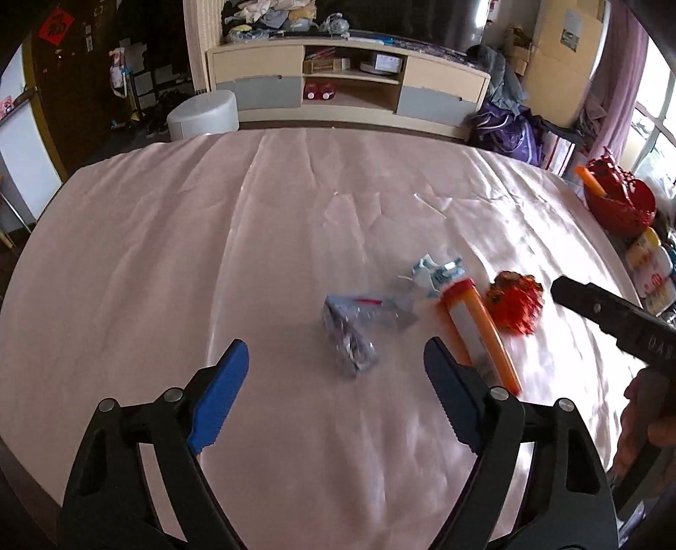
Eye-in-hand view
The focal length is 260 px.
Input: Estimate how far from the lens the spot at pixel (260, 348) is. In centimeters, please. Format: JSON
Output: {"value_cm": 16.6}
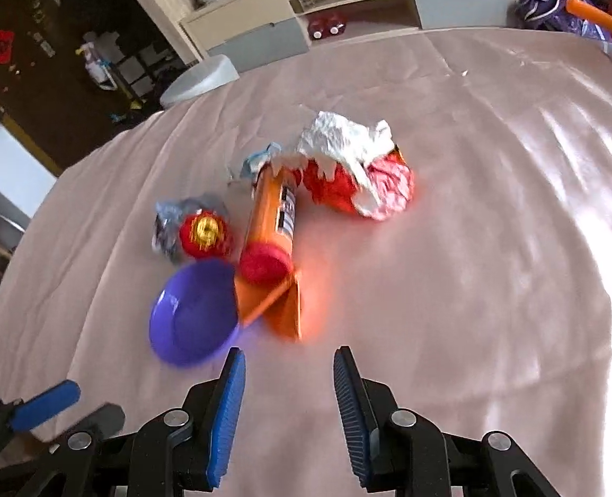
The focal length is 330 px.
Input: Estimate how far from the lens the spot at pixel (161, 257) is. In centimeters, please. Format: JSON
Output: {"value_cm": 26.0}
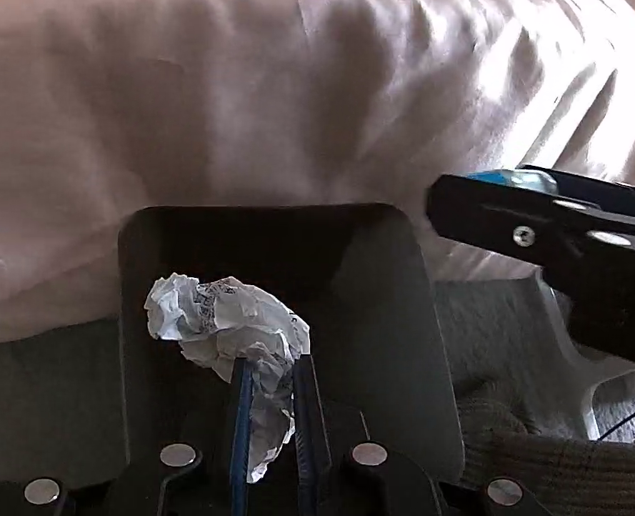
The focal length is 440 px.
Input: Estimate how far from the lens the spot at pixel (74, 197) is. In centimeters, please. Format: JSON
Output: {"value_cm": 19.8}
